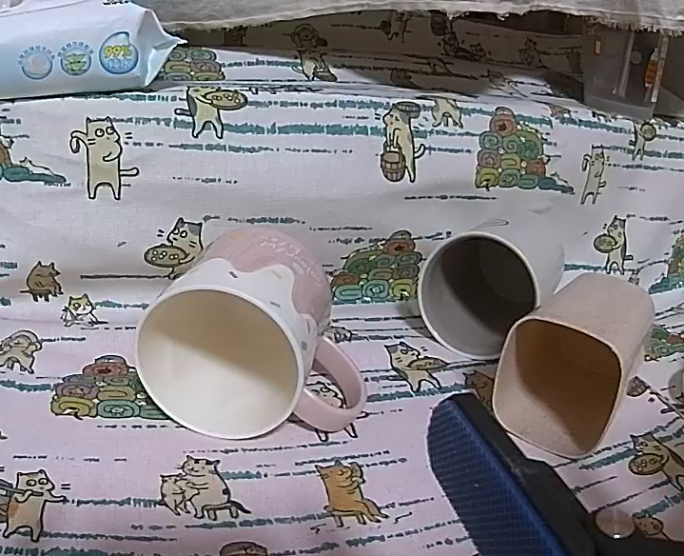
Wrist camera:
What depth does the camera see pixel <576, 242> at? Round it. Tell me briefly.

From the lens, pixel <576, 242> is about 50 centimetres away.

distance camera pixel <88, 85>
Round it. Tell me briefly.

Looking through the camera, pixel <88, 85> is about 31 centimetres away.

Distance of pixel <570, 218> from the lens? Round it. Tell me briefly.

Relative to the camera, pixel <570, 218> sits at a depth of 48 centimetres.

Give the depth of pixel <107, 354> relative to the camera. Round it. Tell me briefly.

Pixel <107, 354> sits 33 centimetres from the camera.

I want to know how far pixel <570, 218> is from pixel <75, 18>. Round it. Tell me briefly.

Going straight from pixel <570, 218> to pixel <75, 18> covers 41 centimetres.

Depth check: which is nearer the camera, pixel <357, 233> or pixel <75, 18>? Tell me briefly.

In the depth comparison of pixel <357, 233> and pixel <75, 18>, the closer one is pixel <75, 18>.

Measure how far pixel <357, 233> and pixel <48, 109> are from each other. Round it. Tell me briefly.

The Euclidean distance from pixel <357, 233> to pixel <48, 109> measures 22 centimetres.

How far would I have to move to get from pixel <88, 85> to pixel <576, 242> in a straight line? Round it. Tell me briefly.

The vector from pixel <88, 85> to pixel <576, 242> has a length of 41 centimetres.

